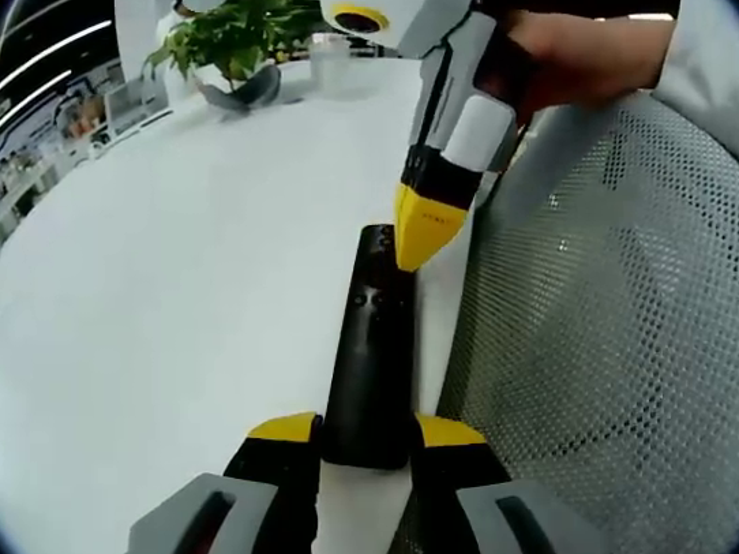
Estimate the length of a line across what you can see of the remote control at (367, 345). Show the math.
True size: about 3.8 cm
Opposite edges: (339, 342), (415, 352)
Size in the image = sqrt((415 - 339)^2 + (352 - 342)^2) = 77 px
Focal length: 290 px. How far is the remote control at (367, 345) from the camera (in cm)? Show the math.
Depth = focal length * true size / size in the image = 290 * 3.8 / 77 = 14.3 cm
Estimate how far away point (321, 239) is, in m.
0.214
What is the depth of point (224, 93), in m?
0.415
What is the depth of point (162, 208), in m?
0.262
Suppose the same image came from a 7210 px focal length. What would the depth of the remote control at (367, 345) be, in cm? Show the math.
Depth = focal length * true size / size in the image = 7210 * 3.8 / 77 = 355.8 cm
